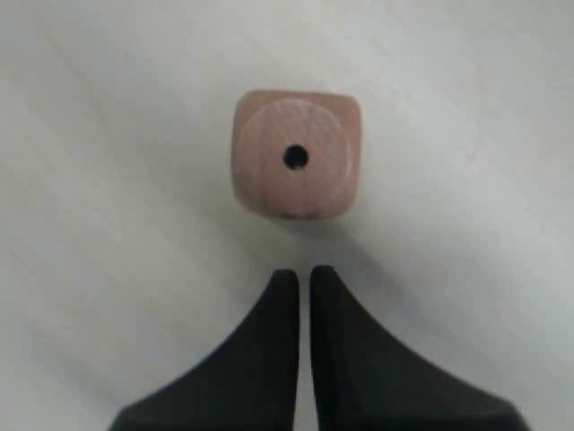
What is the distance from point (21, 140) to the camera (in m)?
0.13

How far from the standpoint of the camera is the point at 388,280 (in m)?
0.13

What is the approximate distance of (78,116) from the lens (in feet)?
0.42

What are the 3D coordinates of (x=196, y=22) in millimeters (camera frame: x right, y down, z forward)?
(-25, -48, 122)

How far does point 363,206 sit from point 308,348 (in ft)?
0.16

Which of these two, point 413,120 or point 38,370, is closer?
point 413,120

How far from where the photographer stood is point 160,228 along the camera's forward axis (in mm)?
133

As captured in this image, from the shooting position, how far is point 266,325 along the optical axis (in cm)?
8.5

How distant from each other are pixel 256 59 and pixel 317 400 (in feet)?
0.29

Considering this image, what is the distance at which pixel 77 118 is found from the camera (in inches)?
5.07

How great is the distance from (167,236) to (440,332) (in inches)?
3.44

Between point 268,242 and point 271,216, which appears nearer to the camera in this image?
point 271,216

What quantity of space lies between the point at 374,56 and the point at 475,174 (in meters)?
0.04

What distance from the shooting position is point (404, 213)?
128mm

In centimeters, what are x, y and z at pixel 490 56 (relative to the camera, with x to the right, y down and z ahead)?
(5.5, -3.8, 12.0)

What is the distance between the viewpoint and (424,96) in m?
0.12

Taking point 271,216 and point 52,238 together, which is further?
point 52,238

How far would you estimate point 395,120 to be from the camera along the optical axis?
0.407 feet

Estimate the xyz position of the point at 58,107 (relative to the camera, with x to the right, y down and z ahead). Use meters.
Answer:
(-0.066, -0.026, 0.129)
